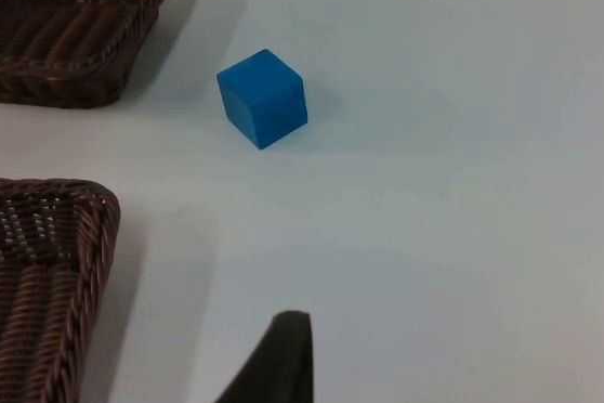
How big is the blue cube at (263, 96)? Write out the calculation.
True size: about 6.7 cm
Edge pixels: (244, 59), (284, 135)
Apparent size = sqrt((284 - 244)^2 + (135 - 59)^2) = 86 px
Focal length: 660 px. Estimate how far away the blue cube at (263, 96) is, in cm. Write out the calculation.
Distance from the camera = focal length * true size / apparent size = 660 * 6.7 / 86 = 51.4 cm
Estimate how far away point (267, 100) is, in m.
0.498
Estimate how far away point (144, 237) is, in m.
0.478
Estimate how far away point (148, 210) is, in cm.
49.4
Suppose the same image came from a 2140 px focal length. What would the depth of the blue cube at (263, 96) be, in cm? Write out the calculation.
Distance from the camera = focal length * true size / apparent size = 2140 * 6.7 / 86 = 166.7 cm
